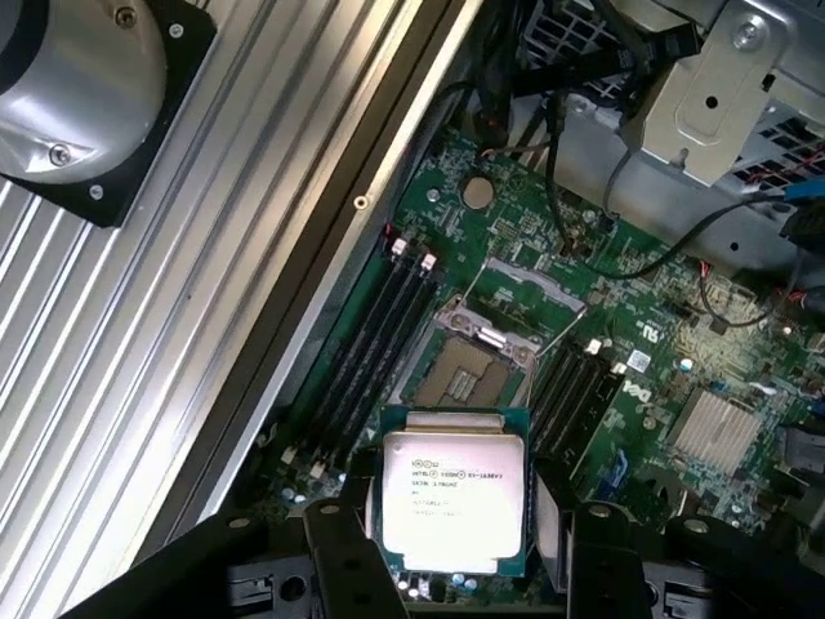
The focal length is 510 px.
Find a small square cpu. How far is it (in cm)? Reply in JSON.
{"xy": [451, 515], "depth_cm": 13.8}
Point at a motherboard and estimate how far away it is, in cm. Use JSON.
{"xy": [660, 405], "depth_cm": 33.2}
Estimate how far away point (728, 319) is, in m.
0.329
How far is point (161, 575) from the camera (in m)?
0.081
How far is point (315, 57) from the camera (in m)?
0.345
